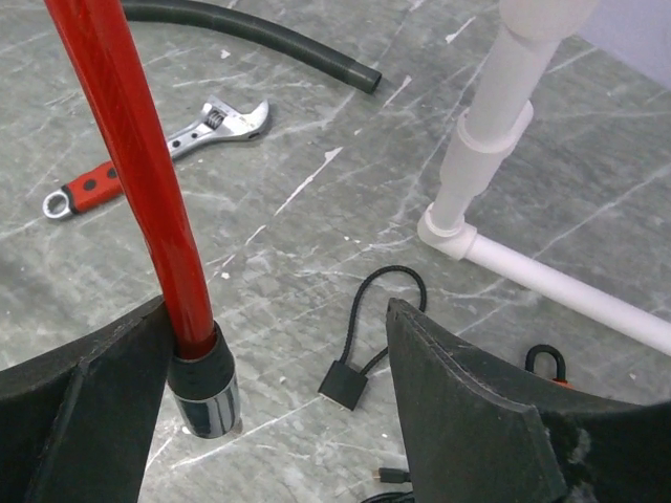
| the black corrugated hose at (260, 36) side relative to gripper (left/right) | Left |
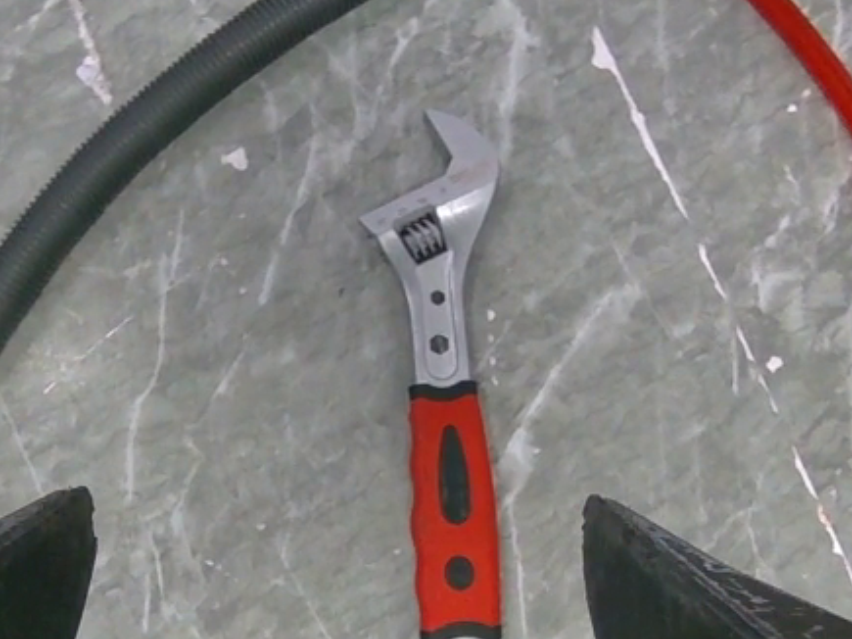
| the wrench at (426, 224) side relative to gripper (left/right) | Right |
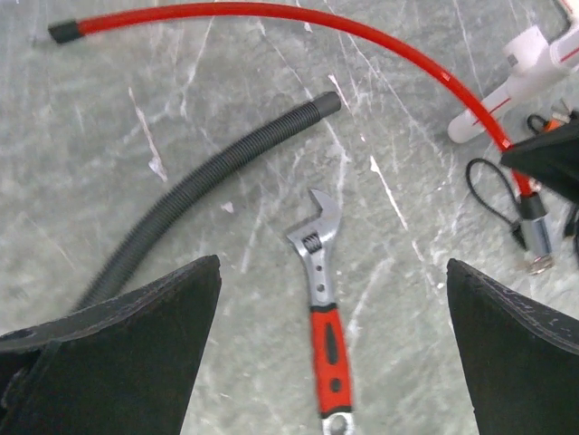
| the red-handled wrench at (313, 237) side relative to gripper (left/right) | Left |
